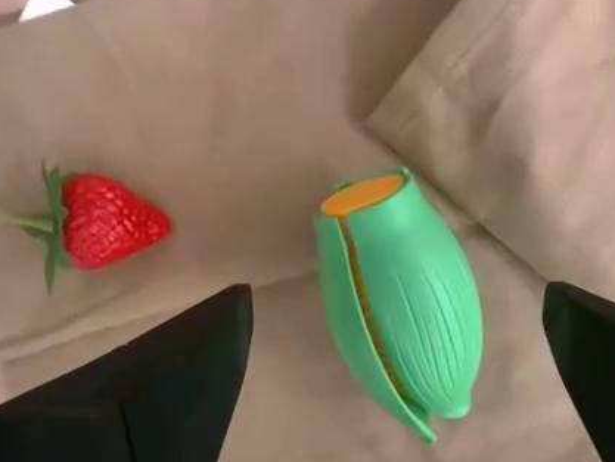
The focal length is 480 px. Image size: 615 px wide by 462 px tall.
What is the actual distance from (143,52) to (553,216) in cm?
16.2

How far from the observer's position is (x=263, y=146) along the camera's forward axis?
16.8cm

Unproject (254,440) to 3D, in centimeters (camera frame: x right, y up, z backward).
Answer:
(-2.1, -8.6, -20.1)

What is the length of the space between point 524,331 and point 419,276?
0.08m

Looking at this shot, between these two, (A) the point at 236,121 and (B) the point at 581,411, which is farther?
(A) the point at 236,121

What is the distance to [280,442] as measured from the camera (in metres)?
0.20

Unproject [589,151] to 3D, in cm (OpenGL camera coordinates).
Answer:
(10.4, 3.0, -16.6)

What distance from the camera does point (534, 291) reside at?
18.1 cm

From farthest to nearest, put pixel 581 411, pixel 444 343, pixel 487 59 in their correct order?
pixel 487 59 → pixel 444 343 → pixel 581 411

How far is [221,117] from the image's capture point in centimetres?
16.6

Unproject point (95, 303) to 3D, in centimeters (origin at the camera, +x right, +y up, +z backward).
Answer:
(-8.3, -2.8, -19.7)

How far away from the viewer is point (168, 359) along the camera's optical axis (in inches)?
2.86

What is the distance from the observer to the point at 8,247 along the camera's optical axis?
196 mm

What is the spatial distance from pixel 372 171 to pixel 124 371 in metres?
0.12

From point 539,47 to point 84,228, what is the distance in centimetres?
16.4

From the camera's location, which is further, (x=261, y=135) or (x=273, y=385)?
(x=273, y=385)

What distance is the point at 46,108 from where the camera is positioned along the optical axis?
182mm

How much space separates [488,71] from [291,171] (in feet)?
0.26

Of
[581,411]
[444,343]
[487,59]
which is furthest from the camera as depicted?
[487,59]

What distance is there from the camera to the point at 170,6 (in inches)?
6.65

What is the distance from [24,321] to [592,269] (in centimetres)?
22.6

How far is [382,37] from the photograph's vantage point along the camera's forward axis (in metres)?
0.16

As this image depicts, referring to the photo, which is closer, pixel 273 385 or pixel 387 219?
pixel 387 219
